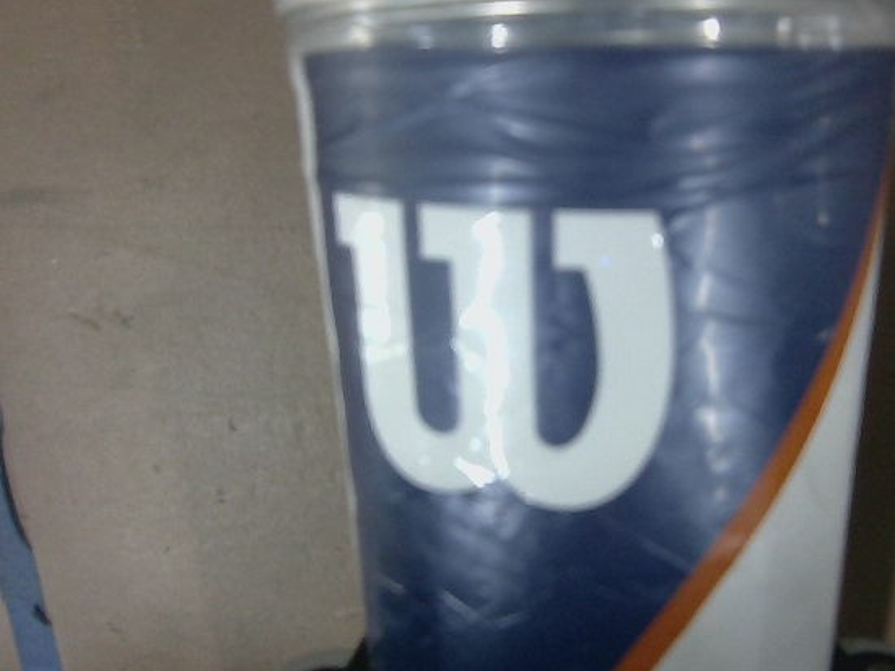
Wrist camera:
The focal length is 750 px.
the can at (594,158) depth value: 108 mm
Camera frame vertical offset sign from the gripper's centerline for the can: up
